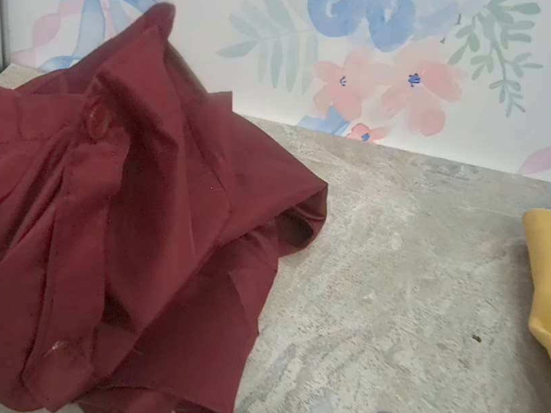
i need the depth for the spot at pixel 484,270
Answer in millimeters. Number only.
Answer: 398
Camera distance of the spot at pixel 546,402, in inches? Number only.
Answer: 12.5
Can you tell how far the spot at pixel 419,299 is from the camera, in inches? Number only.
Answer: 13.8
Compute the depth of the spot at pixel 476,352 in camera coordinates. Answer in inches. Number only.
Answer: 12.9
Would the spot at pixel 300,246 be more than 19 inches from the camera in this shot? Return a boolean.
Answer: false
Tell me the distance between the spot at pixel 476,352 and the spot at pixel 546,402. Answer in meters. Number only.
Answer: 0.037
